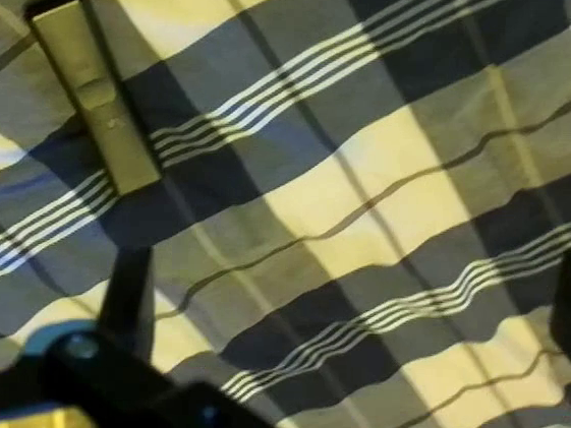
Say the depth of the spot at pixel <265, 306>. Give it in cm.
approx. 78.1 centimetres
How far away from the viewer does the spot at pixel <171, 219> sit? Give it in cm.
approx. 70.1 centimetres
Is the camera more than 160 centimetres away from the spot at pixel <554, 148>? Return a boolean.
false
Along the viewing direction, how far away is the spot at pixel <350, 78>? Give it in cm.
approx. 64.3 centimetres
The spot at pixel <550, 293> — depth? Give it in cm.
approx. 82.1 centimetres
